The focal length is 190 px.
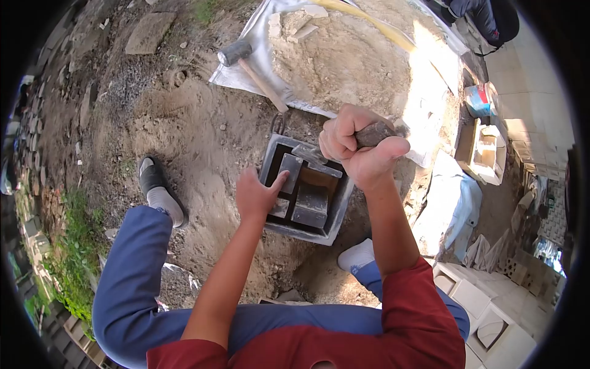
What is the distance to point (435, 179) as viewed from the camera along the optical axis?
2.124 feet

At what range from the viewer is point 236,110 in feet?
1.79

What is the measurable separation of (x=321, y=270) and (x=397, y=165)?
492 mm

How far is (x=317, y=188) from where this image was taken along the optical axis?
1.797 ft

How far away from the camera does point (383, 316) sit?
0.24 meters

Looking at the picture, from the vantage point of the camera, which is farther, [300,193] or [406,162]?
[406,162]

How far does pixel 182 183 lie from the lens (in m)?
0.57

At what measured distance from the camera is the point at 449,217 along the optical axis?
0.68m

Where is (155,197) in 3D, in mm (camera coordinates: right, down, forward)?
(-413, 20, 470)

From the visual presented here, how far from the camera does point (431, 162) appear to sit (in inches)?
25.18

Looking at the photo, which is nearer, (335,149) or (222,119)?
(335,149)

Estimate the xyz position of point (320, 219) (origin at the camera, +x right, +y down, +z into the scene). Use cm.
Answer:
(7.8, 7.5, 49.2)

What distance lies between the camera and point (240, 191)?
45.7cm

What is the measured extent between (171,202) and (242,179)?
0.876ft

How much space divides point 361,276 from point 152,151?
32.01 inches

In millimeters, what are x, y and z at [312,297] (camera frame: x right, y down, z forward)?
(86, 433, 683)

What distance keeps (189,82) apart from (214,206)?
43.7 centimetres

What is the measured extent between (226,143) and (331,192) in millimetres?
357

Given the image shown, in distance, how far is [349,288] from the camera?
0.70 m

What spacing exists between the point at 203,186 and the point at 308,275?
0.49 metres

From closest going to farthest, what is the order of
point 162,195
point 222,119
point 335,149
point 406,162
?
point 335,149, point 162,195, point 222,119, point 406,162

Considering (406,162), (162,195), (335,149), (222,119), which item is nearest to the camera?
(335,149)
